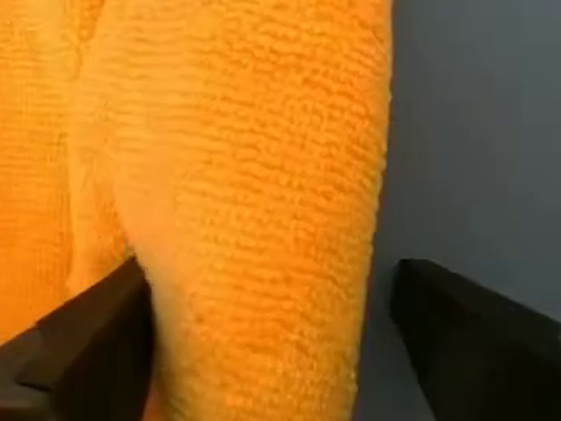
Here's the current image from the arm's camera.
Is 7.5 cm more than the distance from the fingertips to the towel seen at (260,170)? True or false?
True.
